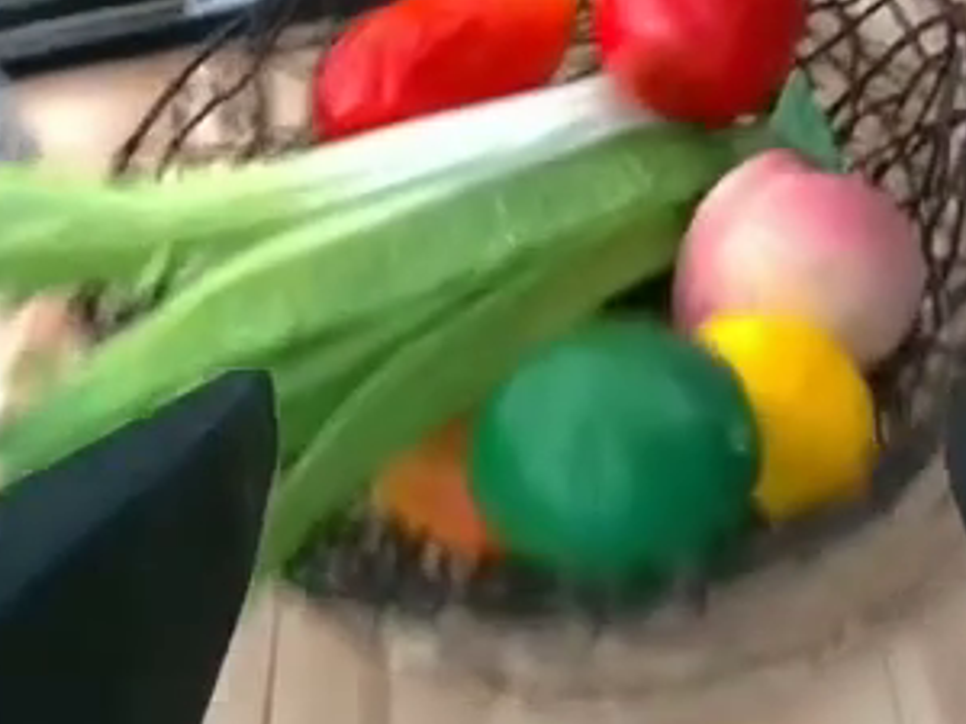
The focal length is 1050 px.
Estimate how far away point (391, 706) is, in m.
0.370
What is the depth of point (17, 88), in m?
0.720
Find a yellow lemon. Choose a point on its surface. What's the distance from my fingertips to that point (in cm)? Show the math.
Where the fingertips would meet: pixel (617, 419), depth ≈ 11.0 cm
Yellow lemon: pixel (787, 358), depth ≈ 31.6 cm
Ahead = object depth − fingertip depth = 31.6 − 11.0 = 20.6 cm
Right of the fingertips ≈ 7.1 cm
Down from the fingertips ≈ 1.8 cm
Straight-line distance = √(ahead² + right² + down²) = √(20.6² + 7.1² + 1.8²) = 21.9 cm
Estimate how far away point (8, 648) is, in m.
0.061
